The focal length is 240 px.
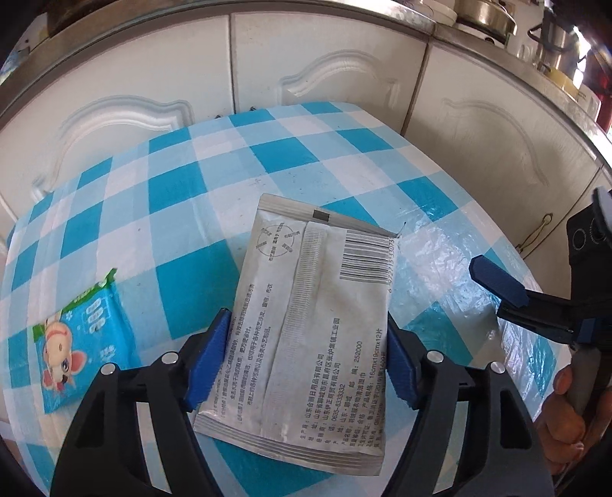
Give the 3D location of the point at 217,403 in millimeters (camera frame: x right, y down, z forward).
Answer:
(-39, 70, 85)

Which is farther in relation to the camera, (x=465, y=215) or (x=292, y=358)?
(x=465, y=215)

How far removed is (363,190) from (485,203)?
0.378 m

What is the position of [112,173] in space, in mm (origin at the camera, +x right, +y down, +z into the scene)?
(-225, -90, 199)

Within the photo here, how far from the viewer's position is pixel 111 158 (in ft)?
0.715

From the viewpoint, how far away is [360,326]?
0.095 meters

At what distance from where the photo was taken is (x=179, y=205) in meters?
0.176

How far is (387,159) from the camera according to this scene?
9.62 inches

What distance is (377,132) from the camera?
0.285 meters

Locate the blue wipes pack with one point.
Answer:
(82, 340)

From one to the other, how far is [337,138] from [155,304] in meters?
0.255

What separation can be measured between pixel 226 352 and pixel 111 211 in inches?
7.26

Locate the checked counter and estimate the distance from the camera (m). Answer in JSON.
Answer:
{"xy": [172, 199], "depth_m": 0.180}

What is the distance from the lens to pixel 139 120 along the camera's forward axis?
215 mm

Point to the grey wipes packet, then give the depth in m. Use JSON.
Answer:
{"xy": [310, 325], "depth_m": 0.097}

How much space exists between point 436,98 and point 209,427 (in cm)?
60.7

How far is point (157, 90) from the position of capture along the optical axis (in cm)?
19.9

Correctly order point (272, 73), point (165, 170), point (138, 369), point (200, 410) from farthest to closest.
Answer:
point (272, 73) → point (165, 170) → point (200, 410) → point (138, 369)

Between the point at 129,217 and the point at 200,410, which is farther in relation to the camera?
the point at 129,217

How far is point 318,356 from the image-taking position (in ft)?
0.296
